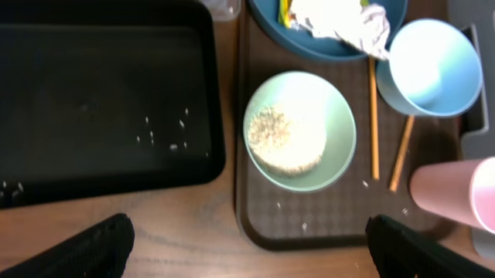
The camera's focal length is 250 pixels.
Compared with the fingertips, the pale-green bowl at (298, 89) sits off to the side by 2.2 inches right.
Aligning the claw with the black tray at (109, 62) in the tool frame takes 5.8 inches left and 1.2 inches up.
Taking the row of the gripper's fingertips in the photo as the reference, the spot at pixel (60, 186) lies above it.
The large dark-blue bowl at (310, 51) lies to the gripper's right.
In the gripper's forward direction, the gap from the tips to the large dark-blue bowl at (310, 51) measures 8.2 inches.
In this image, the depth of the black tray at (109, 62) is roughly 10.3 inches.
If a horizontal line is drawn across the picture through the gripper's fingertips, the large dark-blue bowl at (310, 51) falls above it.
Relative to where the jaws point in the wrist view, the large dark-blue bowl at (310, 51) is 1.6 inches up.
